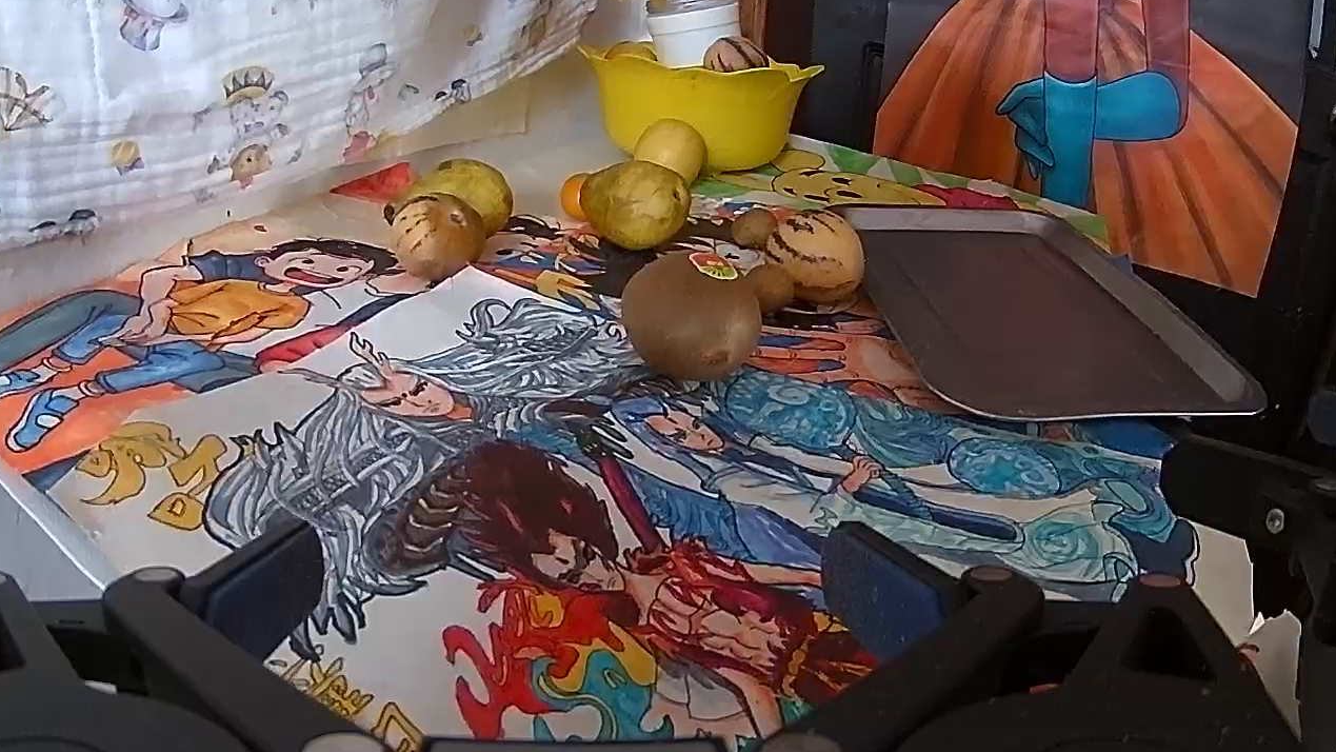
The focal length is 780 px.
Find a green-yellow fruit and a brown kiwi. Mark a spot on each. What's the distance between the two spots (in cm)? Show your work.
Green-yellow fruit: at (632, 203), depth ≈ 45.1 cm
Brown kiwi: at (691, 313), depth ≈ 30.5 cm
Difference across the image ≈ 6.9 cm
Depth difference = 45.1 - 30.5 = 14.6 cm
Straight-line distance = sqrt(difference across the image^2 + depth difference^2) = sqrt(6.9^2 + 14.6^2) = 16.1 cm
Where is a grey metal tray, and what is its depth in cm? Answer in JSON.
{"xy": [1013, 313], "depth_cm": 40.0}
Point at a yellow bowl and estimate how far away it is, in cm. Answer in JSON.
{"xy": [743, 113], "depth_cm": 61.4}
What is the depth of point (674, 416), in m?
0.29
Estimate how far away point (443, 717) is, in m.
0.15
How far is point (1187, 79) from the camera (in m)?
0.71
